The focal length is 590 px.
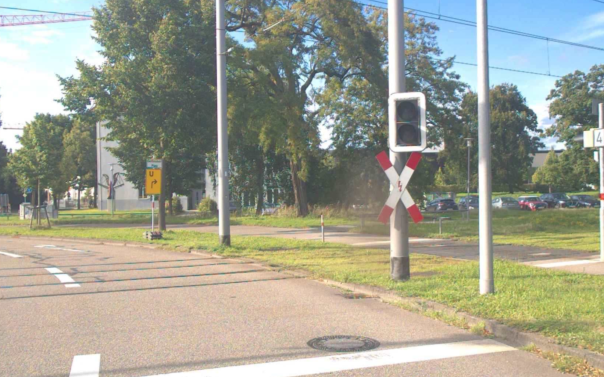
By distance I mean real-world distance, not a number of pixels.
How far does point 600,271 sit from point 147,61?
17.6 m

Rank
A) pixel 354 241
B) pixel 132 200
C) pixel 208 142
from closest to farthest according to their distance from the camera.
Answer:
1. pixel 354 241
2. pixel 208 142
3. pixel 132 200

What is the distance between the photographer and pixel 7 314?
8.24 m

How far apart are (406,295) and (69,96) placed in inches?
790

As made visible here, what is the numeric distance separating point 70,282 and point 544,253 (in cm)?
1190

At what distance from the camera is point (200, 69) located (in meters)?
22.9

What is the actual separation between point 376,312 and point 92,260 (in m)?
9.97

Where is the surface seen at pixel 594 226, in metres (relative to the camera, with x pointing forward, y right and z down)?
(26.62, 13.16, 1.64)

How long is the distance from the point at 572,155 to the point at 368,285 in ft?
236

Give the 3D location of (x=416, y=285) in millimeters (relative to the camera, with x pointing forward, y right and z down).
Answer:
(10068, 1945, 1566)

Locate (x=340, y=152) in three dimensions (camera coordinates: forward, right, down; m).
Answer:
(37.58, 2.41, -2.19)

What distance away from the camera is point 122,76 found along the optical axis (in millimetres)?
21876

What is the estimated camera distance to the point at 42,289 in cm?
1043

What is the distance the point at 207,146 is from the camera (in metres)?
23.5

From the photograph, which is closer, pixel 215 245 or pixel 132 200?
pixel 215 245

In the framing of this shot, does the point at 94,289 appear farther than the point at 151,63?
No

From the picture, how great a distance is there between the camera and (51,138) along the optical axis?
30.3m

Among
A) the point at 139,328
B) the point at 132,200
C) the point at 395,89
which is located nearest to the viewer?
the point at 139,328

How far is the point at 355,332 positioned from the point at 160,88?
1615 cm

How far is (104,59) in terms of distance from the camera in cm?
2343

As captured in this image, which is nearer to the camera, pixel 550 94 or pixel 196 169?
pixel 196 169

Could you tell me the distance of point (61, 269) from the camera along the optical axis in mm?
13663

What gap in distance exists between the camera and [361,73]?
35180 mm
